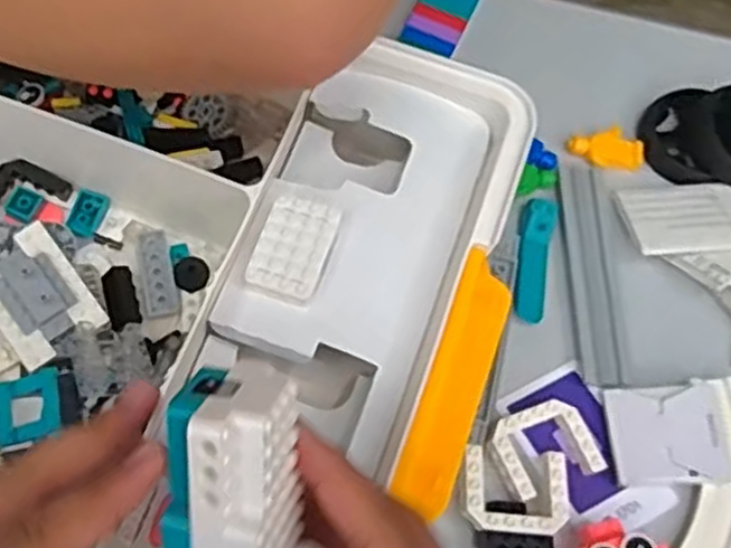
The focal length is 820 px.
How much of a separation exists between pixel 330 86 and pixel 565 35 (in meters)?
0.187

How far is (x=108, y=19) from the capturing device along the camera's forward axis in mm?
306

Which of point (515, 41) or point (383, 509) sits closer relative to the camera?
point (383, 509)

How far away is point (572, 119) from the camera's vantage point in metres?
0.523

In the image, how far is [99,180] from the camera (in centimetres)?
42.9

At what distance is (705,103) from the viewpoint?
514 mm

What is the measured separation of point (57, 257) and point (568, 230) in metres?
0.276

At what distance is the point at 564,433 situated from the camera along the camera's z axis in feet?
1.461

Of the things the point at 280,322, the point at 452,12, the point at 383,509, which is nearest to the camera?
the point at 383,509

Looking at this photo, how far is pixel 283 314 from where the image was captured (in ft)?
1.244

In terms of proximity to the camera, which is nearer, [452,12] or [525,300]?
[525,300]

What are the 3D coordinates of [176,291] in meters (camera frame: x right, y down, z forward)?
(-0.096, 0.008, 0.410)

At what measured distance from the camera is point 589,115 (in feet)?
1.730

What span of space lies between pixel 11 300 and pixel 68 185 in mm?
81

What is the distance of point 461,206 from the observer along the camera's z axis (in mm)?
419

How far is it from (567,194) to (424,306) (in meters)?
0.148

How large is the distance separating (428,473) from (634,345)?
16.6 centimetres

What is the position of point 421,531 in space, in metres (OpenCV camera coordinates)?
(0.015, 0.075, 0.243)

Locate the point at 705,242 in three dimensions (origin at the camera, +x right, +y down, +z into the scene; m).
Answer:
(0.170, -0.015, 0.486)

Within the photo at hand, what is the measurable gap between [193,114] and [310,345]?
15.4cm

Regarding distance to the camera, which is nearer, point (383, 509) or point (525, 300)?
point (383, 509)

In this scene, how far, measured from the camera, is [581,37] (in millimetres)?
548

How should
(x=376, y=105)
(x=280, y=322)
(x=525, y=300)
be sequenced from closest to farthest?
(x=280, y=322)
(x=376, y=105)
(x=525, y=300)
